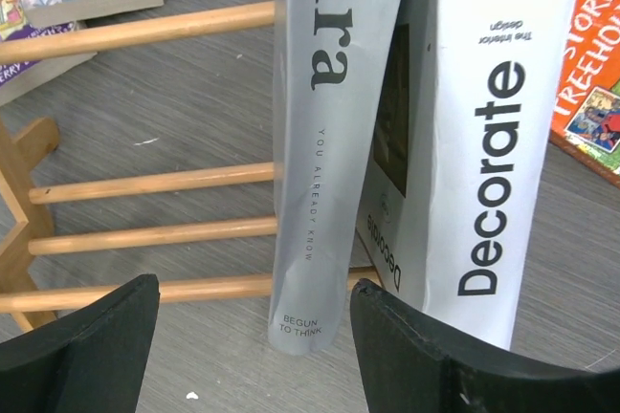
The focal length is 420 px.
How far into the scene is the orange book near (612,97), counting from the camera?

31.6 cm

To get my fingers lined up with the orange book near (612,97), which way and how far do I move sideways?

27.7 cm right

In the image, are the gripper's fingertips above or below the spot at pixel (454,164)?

below

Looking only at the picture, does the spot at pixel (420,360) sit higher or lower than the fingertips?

lower

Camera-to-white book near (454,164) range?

14.4 cm

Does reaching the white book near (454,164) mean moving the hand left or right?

right

